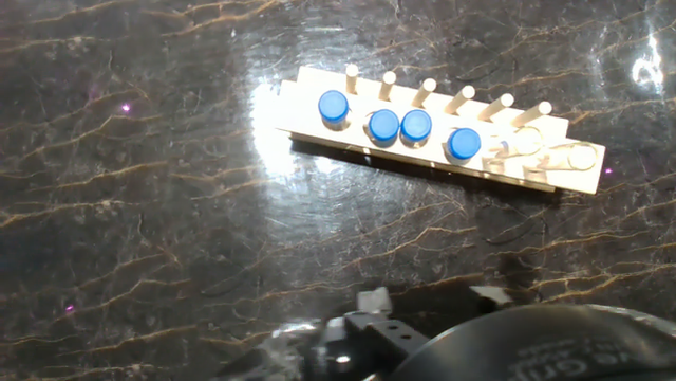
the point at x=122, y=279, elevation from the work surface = 0 millimetres
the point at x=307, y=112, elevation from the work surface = 84 millimetres
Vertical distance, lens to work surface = 427 millimetres
